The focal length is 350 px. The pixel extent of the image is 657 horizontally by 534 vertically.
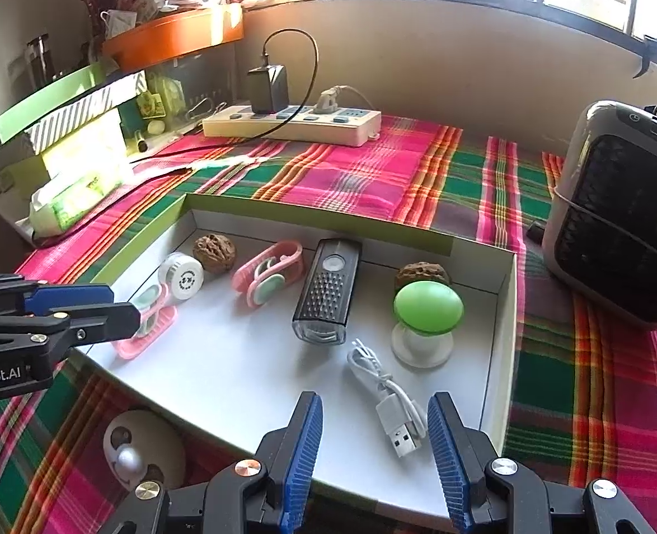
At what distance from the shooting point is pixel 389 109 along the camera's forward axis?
527 millimetres

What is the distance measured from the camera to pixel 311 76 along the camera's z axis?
55.1 cm

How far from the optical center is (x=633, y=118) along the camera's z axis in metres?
0.119

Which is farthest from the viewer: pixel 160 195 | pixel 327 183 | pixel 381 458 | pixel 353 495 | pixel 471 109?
pixel 471 109

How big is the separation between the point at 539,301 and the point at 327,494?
172 millimetres

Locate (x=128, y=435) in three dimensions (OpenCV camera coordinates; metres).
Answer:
(-0.093, 0.070, 0.123)

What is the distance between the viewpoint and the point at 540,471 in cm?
11.4

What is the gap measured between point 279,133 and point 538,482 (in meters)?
0.435

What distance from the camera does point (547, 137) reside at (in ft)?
1.382

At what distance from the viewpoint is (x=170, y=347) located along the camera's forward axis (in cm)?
18.6

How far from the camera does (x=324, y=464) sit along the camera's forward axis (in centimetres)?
13.1

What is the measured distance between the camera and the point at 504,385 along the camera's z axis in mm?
121

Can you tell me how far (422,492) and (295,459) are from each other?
7.5cm

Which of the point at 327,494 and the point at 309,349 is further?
the point at 309,349

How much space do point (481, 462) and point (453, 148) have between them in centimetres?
37.7

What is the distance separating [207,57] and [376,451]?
65.4 centimetres

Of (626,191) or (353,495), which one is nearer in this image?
(353,495)

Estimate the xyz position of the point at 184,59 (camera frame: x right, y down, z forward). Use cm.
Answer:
(-25.4, -36.1, 47.9)

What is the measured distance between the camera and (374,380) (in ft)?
0.504

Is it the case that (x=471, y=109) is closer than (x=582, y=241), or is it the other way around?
(x=582, y=241)

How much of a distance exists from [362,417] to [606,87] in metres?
0.527

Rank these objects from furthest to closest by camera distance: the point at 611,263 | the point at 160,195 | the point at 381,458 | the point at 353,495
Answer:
the point at 160,195, the point at 611,263, the point at 381,458, the point at 353,495

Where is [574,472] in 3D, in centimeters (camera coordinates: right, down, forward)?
(11.4, 9.4, 10.9)
